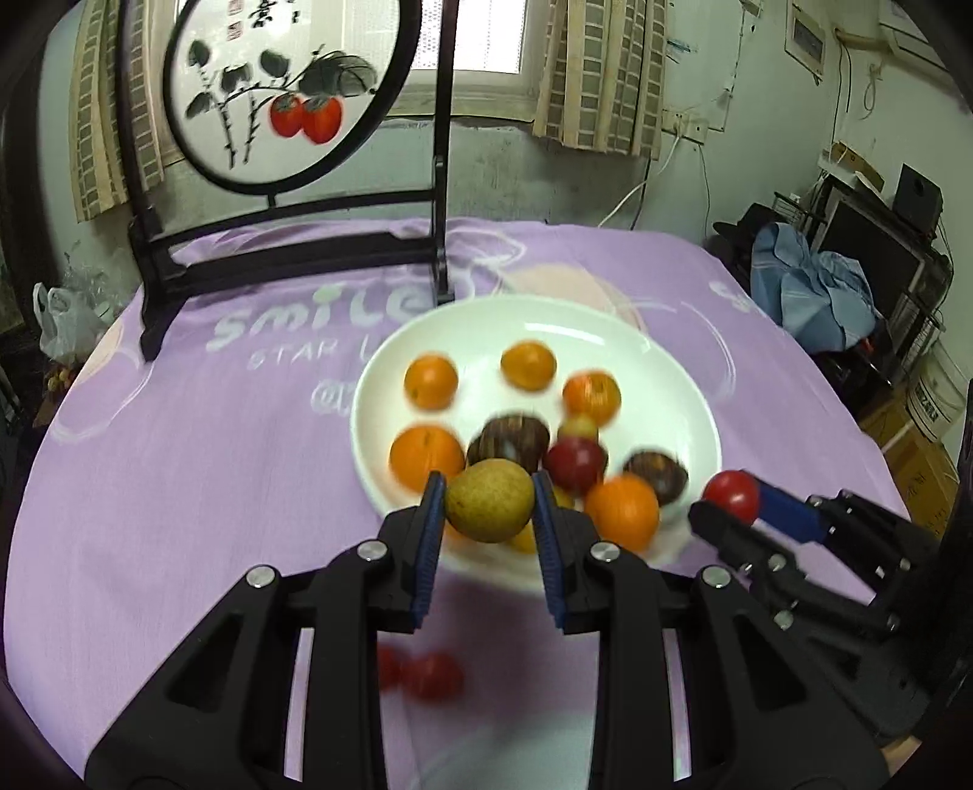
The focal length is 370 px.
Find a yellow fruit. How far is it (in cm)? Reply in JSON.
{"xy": [490, 500], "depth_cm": 10.8}
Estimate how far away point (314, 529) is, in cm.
19.4
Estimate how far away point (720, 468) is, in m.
0.209
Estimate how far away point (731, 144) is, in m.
0.837
